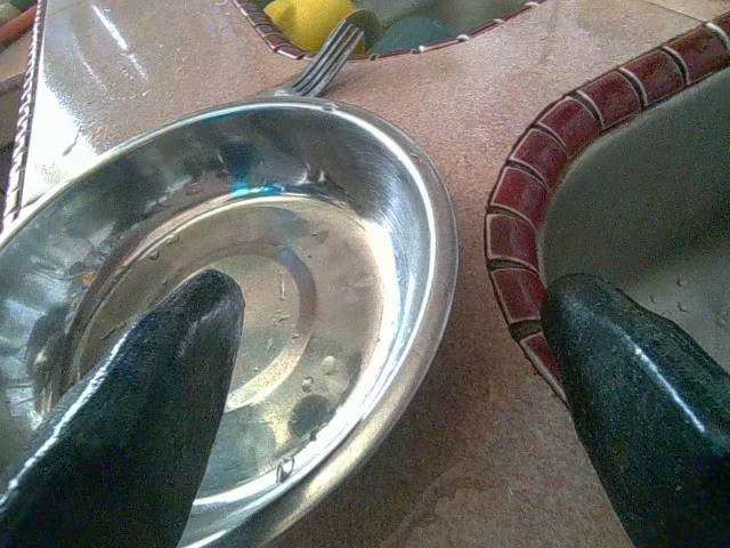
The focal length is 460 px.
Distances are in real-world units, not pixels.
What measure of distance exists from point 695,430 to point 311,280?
0.354 ft

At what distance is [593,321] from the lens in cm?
7.8

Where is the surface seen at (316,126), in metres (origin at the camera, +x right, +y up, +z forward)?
(-0.016, 0.047, 0.154)

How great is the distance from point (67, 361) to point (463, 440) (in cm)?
12.8

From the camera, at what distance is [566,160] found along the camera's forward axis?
0.160 metres

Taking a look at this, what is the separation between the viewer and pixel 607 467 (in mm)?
74

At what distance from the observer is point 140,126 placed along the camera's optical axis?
0.777 ft

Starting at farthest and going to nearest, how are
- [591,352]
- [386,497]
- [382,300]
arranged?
[382,300] > [386,497] > [591,352]

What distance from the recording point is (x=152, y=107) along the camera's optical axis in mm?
246

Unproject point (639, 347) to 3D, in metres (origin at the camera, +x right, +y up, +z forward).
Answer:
(0.041, -0.012, 0.068)

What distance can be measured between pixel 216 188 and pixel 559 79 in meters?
0.138

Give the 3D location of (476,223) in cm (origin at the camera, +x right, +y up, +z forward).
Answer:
(3.5, 1.3, 14.1)

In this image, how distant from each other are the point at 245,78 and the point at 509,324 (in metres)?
0.191

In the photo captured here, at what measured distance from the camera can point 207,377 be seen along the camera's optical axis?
0.077m

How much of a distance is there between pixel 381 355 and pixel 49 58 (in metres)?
0.358

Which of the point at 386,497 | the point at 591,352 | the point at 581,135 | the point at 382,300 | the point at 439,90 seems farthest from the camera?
the point at 439,90

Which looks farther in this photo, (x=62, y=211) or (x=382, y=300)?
(x=62, y=211)

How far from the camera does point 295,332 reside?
0.448 ft

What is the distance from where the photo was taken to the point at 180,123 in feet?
0.543

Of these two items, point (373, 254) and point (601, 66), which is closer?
point (373, 254)

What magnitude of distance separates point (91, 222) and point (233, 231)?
0.178 ft

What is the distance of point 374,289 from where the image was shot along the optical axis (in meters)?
0.138
